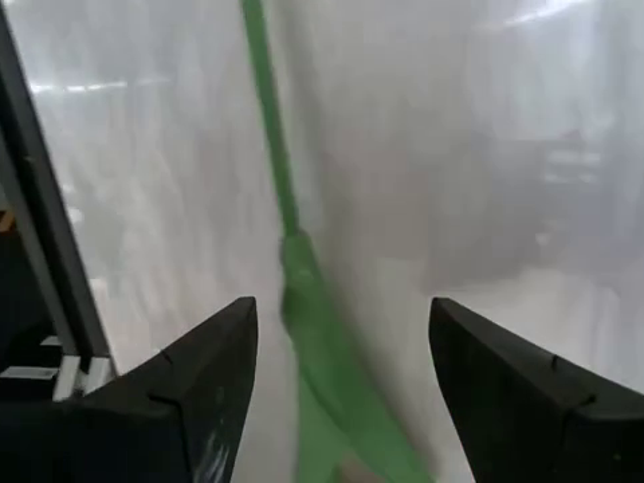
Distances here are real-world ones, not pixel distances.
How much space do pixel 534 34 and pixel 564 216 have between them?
0.041 meters

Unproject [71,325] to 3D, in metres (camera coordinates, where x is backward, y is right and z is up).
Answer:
(-0.146, -0.086, -0.029)

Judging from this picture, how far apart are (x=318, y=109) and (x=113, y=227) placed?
7.2 centimetres

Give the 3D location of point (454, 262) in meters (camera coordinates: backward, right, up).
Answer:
(-0.114, 0.034, -0.005)

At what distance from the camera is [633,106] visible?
9.4 cm

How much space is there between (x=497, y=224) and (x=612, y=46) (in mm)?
43

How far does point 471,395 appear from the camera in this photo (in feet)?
0.278

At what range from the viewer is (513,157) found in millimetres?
102

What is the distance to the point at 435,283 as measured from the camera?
0.383 feet

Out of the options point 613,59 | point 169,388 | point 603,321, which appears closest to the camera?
point 169,388

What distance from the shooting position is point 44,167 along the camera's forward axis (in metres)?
0.126

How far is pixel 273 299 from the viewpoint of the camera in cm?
12.8

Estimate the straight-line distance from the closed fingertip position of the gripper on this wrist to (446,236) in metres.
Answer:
0.033

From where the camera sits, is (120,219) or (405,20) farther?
(120,219)

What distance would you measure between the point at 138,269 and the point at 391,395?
0.284 ft

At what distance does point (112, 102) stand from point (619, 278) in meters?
0.137

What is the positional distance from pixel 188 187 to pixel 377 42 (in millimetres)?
61

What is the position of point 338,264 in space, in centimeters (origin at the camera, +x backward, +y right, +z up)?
(-12.0, 0.4, -0.6)

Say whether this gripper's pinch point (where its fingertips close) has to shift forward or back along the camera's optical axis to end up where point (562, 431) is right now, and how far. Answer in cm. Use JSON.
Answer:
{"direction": "back", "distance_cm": 4.9}

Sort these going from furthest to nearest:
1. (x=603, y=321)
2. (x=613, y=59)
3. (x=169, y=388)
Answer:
(x=603, y=321)
(x=613, y=59)
(x=169, y=388)

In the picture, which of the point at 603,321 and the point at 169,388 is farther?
the point at 603,321

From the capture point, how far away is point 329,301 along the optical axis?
125 mm

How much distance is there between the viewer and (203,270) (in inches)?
5.06

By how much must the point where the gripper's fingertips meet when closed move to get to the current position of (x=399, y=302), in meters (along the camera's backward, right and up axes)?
(-0.012, 0.015, 0.003)

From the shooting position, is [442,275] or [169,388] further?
[442,275]

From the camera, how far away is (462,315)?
9.5 cm

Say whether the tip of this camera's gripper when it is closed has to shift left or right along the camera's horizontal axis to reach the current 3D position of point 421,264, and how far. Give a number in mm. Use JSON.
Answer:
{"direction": "right", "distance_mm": 20}
